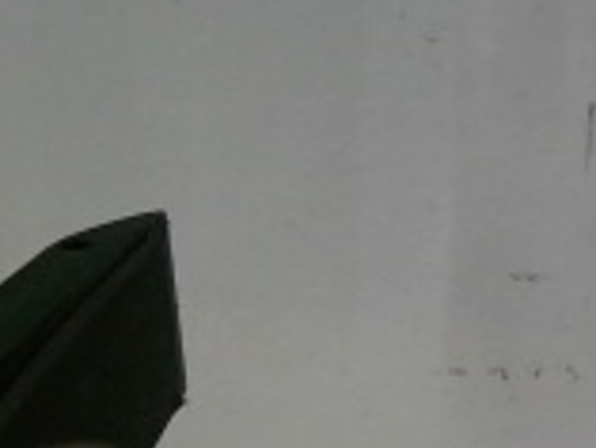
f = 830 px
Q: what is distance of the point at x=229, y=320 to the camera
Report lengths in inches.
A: 8.7 in
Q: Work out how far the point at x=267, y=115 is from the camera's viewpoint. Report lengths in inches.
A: 7.9 in
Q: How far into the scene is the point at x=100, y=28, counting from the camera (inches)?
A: 8.0 in
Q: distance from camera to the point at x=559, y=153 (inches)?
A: 7.3 in
